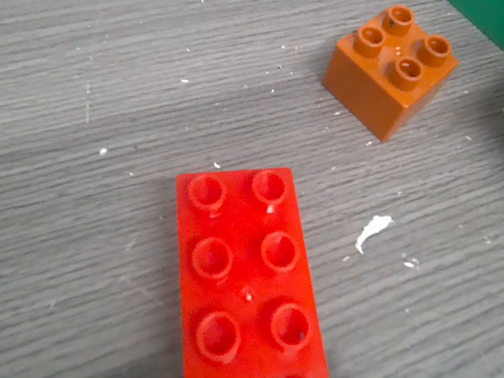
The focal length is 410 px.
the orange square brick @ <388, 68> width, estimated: 3.6cm.
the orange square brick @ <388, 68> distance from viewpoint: 13.3cm.
